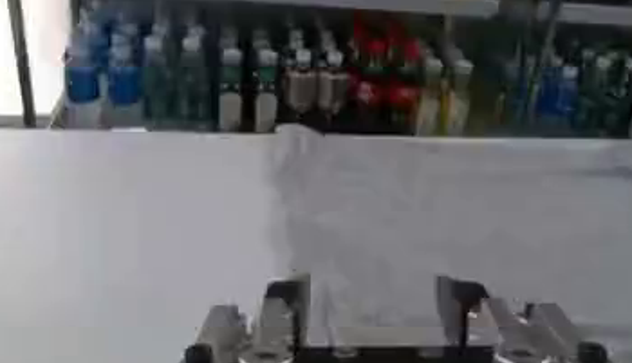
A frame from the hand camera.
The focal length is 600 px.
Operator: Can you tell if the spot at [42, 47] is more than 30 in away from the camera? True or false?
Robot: true
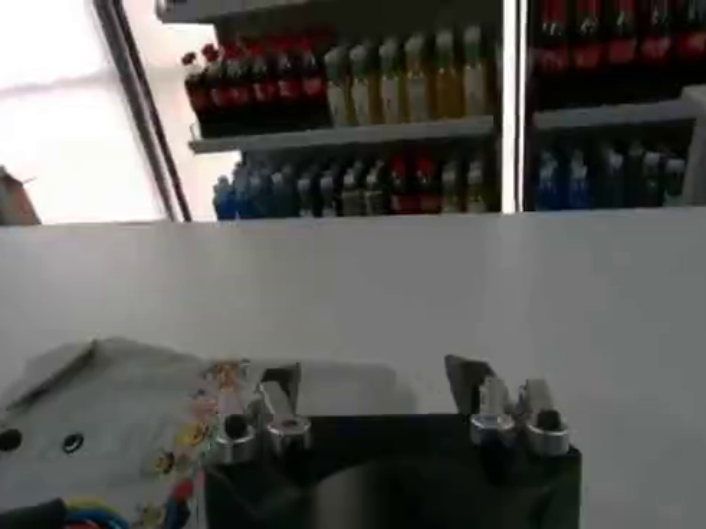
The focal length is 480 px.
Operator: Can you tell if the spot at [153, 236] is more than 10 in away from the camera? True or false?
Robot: true
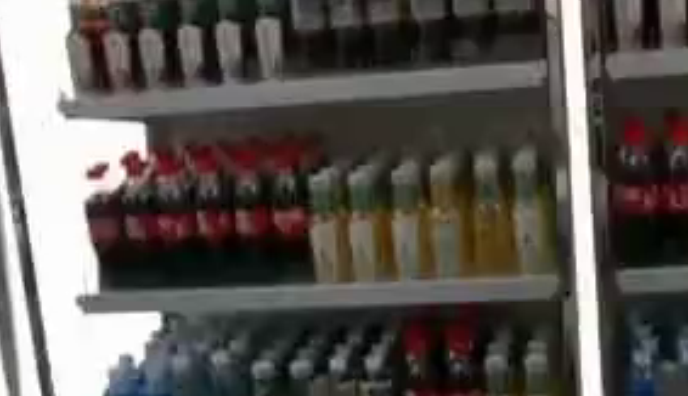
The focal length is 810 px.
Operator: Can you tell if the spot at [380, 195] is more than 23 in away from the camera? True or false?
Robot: true
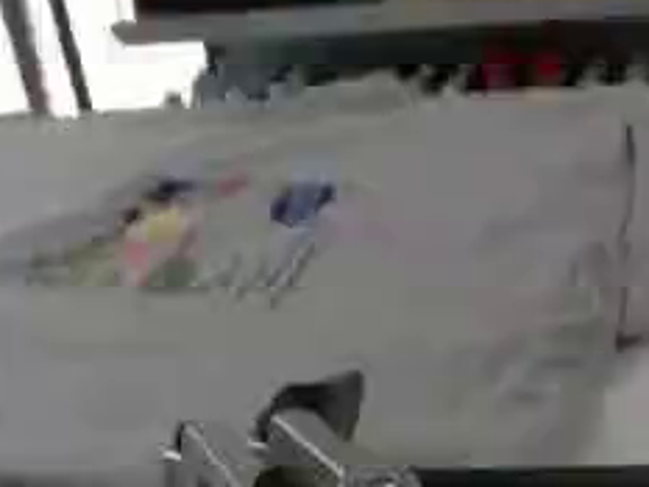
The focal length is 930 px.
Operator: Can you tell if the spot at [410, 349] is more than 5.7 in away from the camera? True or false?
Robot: true
